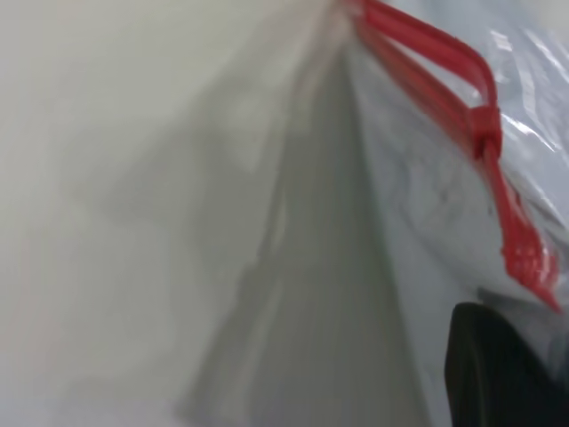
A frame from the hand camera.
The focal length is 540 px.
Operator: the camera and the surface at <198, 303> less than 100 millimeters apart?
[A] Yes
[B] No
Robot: [B]
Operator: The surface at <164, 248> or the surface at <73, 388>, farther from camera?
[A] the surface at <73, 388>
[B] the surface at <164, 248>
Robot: [B]
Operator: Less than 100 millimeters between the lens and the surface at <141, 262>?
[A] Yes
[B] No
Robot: [B]
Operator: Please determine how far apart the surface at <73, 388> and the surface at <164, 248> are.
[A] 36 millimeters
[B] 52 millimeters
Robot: [B]
